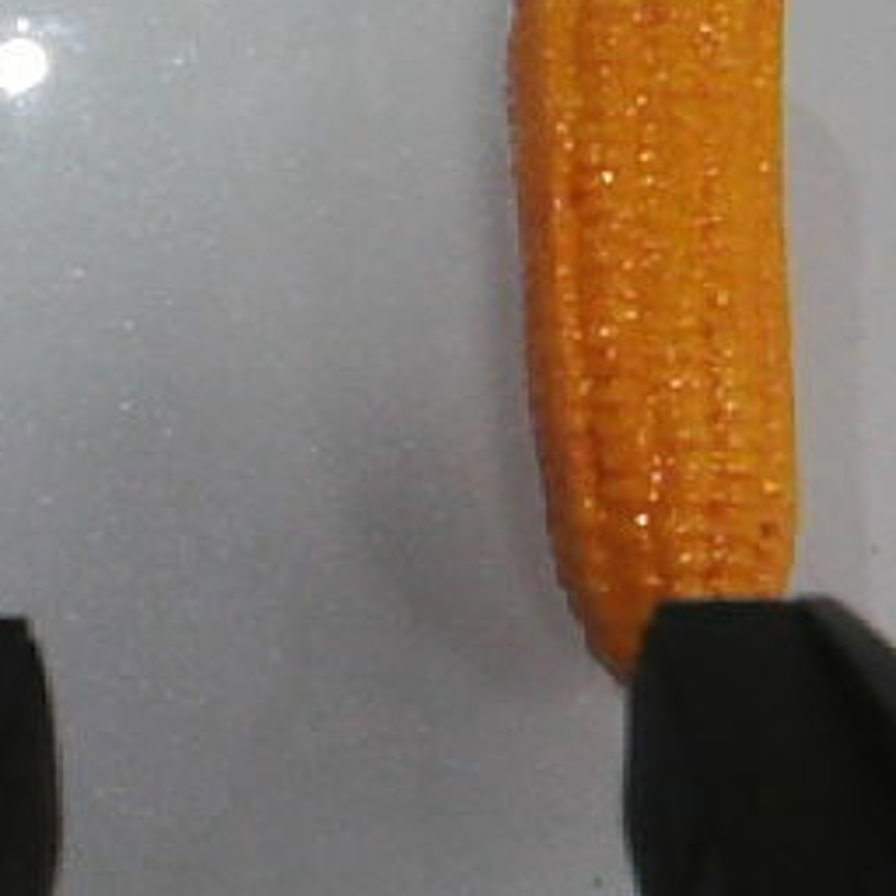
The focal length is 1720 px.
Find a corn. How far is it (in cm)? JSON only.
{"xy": [649, 15], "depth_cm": 27.7}
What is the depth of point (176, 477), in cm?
30.2
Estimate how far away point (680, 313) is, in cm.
26.2
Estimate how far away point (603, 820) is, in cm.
27.3
